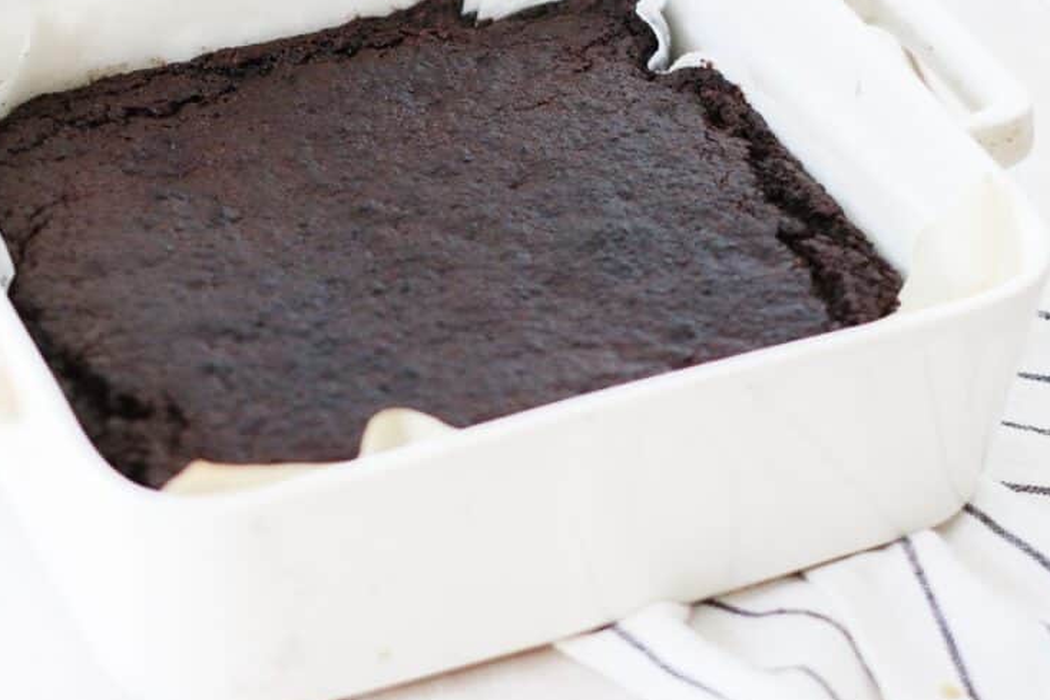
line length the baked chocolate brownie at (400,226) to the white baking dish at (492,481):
9.8 cm
